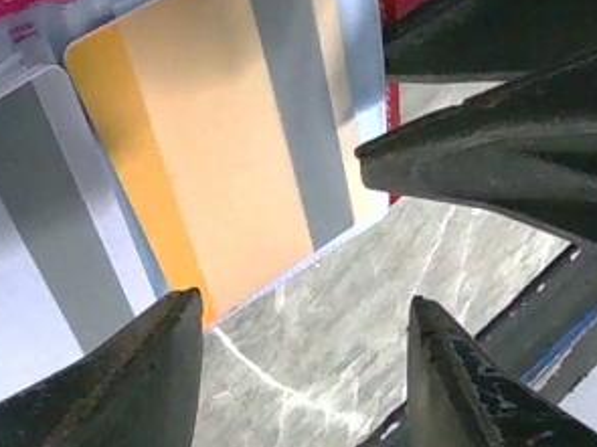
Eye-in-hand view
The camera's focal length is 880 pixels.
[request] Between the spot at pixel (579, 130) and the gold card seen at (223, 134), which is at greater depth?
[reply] the gold card seen at (223, 134)
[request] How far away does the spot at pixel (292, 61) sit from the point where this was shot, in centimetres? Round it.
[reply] approx. 18 cm
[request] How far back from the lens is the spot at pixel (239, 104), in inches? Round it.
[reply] approx. 7 in
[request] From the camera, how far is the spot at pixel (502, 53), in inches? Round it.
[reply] approx. 7 in
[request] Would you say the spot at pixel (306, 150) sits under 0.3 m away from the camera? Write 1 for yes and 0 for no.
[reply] 1
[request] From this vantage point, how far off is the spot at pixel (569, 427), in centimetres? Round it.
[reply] approx. 9 cm
